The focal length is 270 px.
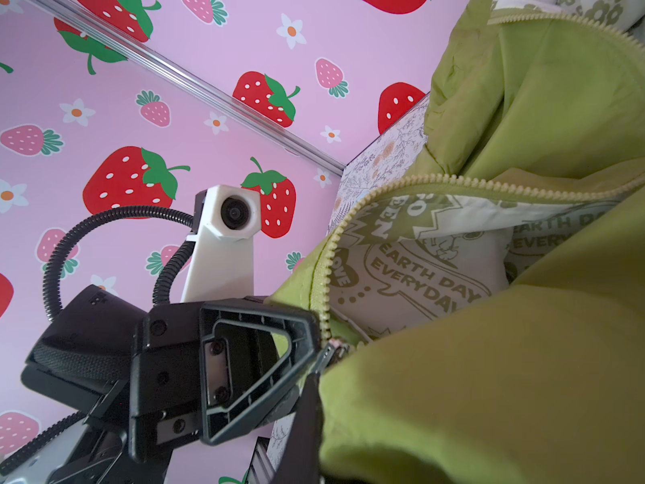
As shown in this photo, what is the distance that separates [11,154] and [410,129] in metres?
0.821

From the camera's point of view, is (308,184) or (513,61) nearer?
(513,61)

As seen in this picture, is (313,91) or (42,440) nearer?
(42,440)

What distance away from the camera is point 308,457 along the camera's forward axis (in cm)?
6.1

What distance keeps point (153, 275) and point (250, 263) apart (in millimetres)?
548

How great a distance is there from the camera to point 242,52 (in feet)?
2.030

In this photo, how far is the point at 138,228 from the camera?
2.069 ft

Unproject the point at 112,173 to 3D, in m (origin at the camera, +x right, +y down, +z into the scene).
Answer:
(-0.487, -0.149, 0.626)

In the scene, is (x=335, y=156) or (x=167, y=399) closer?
(x=167, y=399)

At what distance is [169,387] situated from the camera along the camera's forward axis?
0.140 m

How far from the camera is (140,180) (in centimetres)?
64.8

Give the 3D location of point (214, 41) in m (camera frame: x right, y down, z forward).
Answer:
(-0.247, -0.431, 0.614)

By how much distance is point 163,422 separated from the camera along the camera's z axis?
0.139m

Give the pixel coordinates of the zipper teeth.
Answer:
(423, 180)

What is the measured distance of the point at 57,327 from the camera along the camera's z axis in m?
0.170

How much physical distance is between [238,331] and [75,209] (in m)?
0.665

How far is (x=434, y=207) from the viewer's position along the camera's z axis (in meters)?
0.144

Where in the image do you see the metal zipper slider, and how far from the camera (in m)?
[332, 348], 0.109 m

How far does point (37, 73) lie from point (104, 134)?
17.3cm
